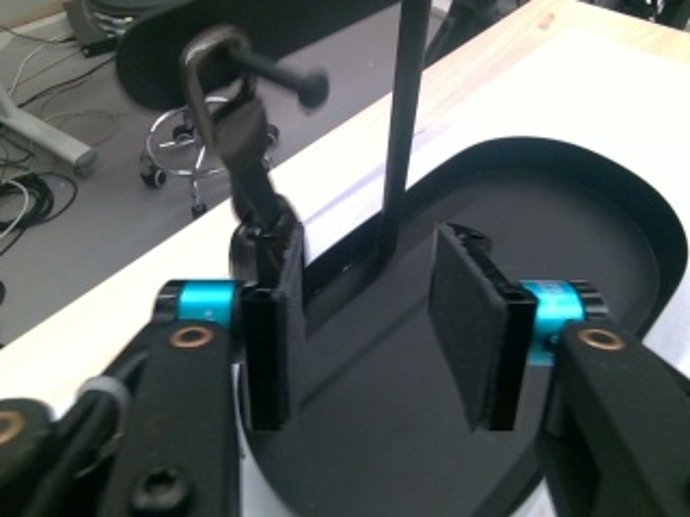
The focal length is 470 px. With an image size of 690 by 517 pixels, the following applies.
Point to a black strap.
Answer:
(238, 134)

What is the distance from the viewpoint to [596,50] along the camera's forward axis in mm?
473

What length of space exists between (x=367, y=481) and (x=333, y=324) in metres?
0.09

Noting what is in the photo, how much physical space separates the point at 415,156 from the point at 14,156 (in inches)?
56.81

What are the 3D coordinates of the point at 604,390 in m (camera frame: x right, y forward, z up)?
(0.034, 0.062, -0.017)

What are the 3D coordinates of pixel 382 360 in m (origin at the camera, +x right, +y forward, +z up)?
(0.021, 0.262, -0.057)

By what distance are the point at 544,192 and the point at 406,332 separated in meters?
0.16

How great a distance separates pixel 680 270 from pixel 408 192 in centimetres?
16.9

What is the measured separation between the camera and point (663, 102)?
416 millimetres

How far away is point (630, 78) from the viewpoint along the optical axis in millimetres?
439

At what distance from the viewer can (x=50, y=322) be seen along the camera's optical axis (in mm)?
294

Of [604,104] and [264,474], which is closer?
[264,474]

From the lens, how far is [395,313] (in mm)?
280

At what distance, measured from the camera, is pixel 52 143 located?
1.29 m

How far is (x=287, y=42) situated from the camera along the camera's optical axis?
13.7 centimetres

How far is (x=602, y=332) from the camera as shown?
76 mm

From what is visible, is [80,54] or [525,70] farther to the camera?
[80,54]

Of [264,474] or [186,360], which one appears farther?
[264,474]
